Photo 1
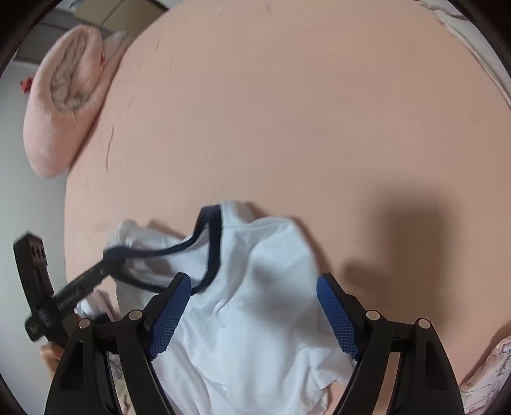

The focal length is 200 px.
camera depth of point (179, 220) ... 22 cm.
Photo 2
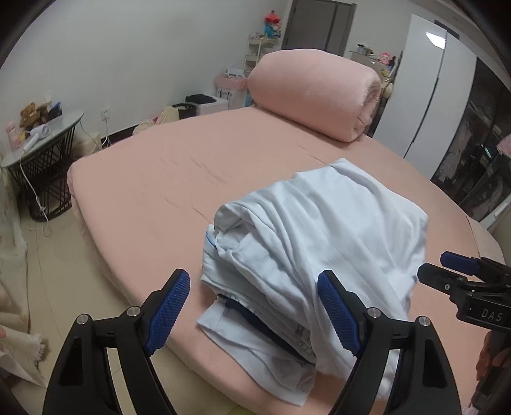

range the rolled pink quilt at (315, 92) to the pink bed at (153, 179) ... 66 cm.
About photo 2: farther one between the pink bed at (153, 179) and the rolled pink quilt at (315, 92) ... The rolled pink quilt.
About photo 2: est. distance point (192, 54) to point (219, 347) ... 213 cm.
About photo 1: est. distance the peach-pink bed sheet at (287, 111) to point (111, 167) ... 40 cm.
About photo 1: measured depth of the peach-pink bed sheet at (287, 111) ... 16 cm.
